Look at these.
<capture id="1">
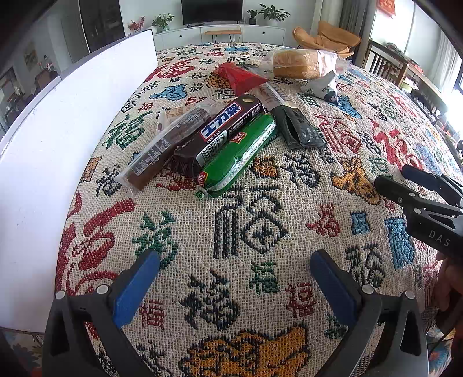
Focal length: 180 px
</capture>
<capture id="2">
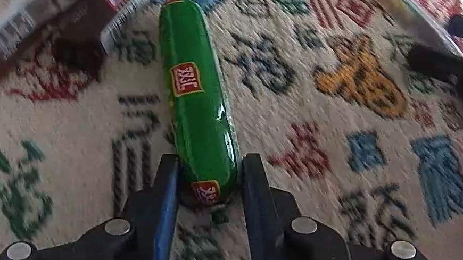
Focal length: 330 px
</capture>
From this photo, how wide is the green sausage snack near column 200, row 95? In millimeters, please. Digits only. 21
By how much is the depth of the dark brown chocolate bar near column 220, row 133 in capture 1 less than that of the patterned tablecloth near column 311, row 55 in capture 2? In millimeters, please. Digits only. 34
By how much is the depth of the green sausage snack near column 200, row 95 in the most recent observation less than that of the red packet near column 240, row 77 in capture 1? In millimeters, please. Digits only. 60
